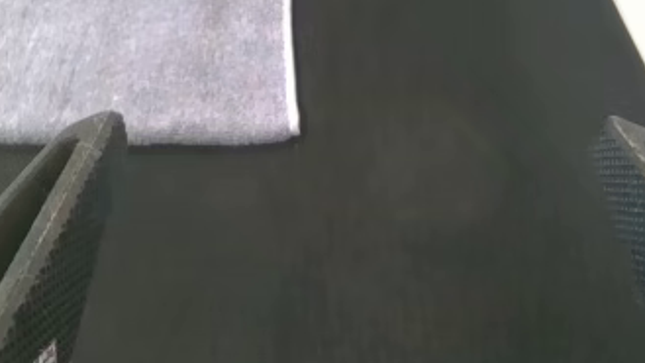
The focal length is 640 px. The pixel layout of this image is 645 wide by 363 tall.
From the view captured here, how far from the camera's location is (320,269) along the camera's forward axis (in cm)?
33.3

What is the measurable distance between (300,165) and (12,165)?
0.169 meters

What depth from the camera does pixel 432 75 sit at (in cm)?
42.2

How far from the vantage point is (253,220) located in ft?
1.151

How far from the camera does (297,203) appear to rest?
0.358 meters

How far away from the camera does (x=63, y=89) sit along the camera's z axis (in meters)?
0.402

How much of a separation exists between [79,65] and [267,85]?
0.126 metres

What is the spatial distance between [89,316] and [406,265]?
162 millimetres

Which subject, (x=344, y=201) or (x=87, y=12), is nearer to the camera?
(x=344, y=201)

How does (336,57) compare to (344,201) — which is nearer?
(344,201)

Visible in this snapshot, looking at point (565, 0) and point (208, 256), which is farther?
point (565, 0)

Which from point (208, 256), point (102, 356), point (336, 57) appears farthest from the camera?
point (336, 57)

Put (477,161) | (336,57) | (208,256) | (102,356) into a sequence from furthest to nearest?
(336,57) > (477,161) > (208,256) > (102,356)

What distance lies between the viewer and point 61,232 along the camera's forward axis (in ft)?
0.305

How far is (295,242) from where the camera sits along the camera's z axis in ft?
1.123

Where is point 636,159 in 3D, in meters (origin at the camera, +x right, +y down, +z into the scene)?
(0.054, -0.004, 0.109)

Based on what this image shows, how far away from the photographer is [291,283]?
0.328 meters

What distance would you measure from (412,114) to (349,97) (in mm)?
42

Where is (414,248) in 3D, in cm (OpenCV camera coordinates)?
(4.9, 3.5, 34.2)

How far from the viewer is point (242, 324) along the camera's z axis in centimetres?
31.4

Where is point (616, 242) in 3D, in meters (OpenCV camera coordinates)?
(0.159, 0.033, 0.347)

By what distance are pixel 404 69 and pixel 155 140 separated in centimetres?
16.9

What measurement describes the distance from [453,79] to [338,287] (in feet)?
0.568
